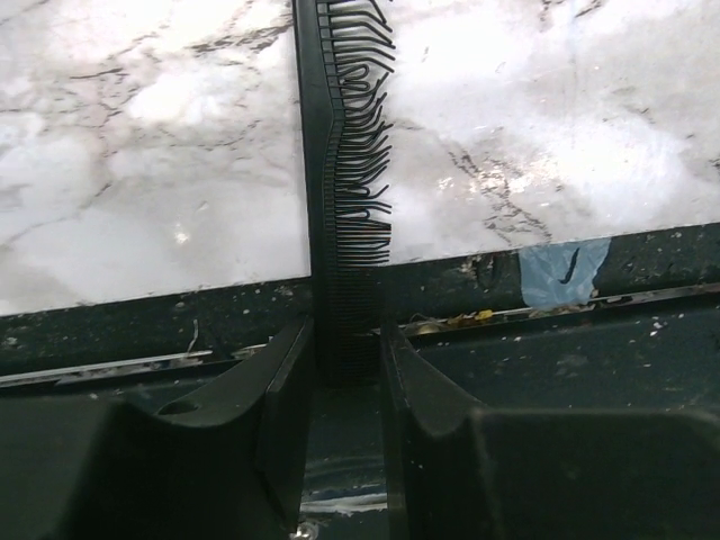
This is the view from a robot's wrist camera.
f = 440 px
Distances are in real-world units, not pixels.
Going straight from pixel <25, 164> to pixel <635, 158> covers 17.4 cm.
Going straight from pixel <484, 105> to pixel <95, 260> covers 12.3 cm.
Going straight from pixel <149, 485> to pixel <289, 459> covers 6.0 cm.
